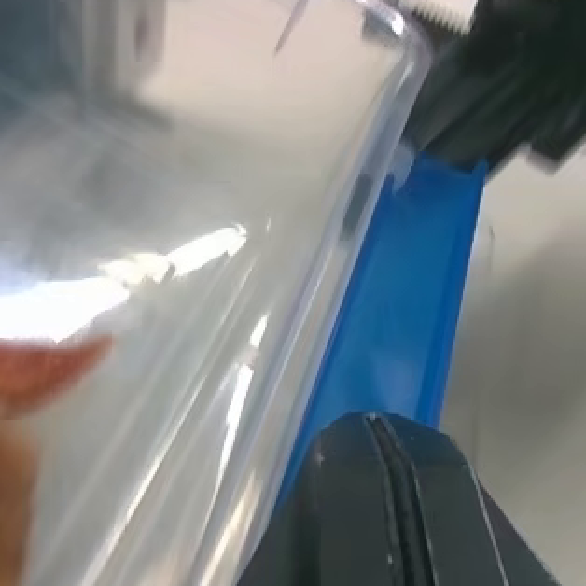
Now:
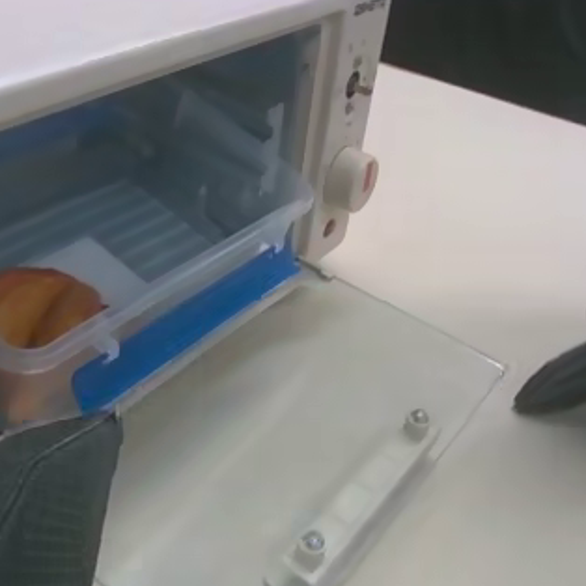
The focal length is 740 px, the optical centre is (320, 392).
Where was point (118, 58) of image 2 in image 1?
out of view
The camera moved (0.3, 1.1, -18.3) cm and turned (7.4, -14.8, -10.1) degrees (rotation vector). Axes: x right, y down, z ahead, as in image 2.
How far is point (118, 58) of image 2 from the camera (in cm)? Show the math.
Same point in image 1: out of view, so can't triangulate
Depth by eye ≈ 23.8 cm
